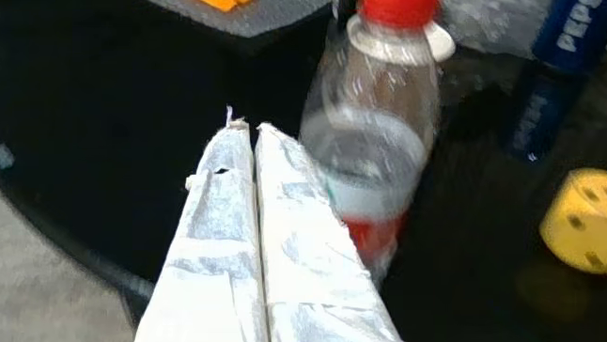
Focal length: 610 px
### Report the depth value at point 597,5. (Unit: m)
0.631

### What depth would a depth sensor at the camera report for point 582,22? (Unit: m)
0.644

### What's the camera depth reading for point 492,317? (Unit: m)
0.418

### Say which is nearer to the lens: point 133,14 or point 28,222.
point 28,222

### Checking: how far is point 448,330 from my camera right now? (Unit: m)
0.403

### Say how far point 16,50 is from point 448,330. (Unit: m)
0.470

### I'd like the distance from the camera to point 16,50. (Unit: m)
0.573

